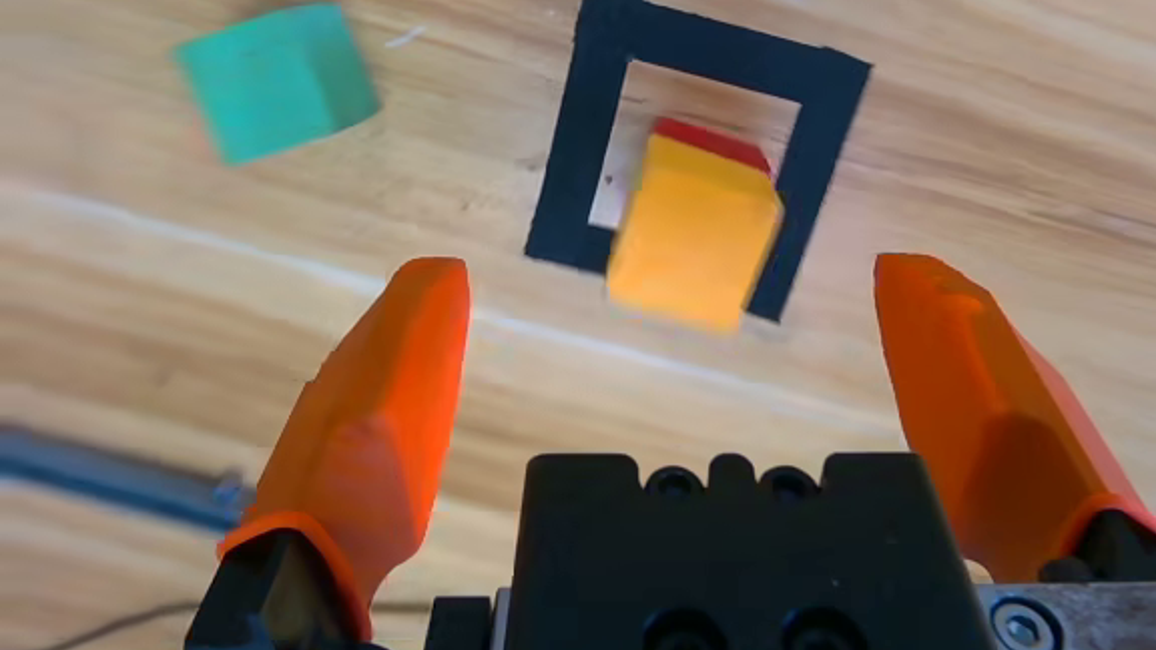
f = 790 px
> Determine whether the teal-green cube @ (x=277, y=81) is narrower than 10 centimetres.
Yes
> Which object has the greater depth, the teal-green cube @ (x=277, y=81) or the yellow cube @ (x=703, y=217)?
The teal-green cube
